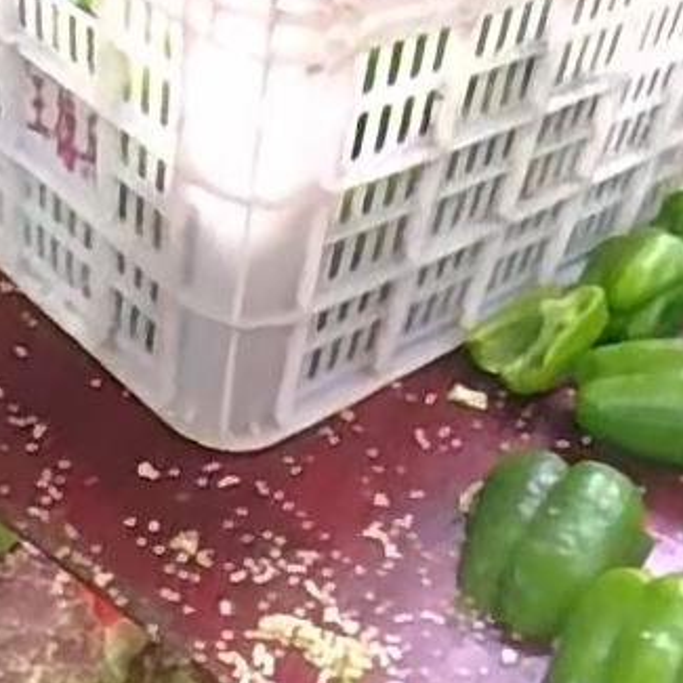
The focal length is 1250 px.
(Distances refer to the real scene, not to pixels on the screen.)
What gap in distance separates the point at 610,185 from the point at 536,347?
11.7cm

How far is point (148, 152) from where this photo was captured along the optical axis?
0.636 meters

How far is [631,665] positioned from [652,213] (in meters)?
0.410

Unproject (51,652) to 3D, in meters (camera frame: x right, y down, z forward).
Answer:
(-0.238, 0.255, 0.999)

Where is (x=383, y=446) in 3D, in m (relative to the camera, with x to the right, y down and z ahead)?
(0.024, 0.062, 0.737)

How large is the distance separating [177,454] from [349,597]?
0.132 m

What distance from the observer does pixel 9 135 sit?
769mm

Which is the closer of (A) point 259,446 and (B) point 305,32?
(B) point 305,32

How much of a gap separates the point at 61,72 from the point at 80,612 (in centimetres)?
52.0

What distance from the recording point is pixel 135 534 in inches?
26.26

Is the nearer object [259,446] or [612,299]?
[259,446]

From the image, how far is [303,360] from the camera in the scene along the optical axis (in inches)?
28.07

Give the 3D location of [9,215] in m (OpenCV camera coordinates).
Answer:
(-0.212, -0.080, 0.788)

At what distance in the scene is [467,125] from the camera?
668 mm

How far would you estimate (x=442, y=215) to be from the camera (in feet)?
2.382

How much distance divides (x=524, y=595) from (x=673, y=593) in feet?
0.296

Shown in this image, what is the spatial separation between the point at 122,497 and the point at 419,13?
11.88 inches

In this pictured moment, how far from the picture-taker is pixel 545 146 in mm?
755

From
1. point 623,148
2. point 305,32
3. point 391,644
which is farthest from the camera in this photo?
point 623,148

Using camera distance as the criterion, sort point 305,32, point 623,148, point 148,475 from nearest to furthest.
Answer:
point 305,32
point 148,475
point 623,148

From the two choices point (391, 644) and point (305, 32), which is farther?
point (391, 644)

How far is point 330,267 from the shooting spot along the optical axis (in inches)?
26.74

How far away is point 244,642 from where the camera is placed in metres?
0.616
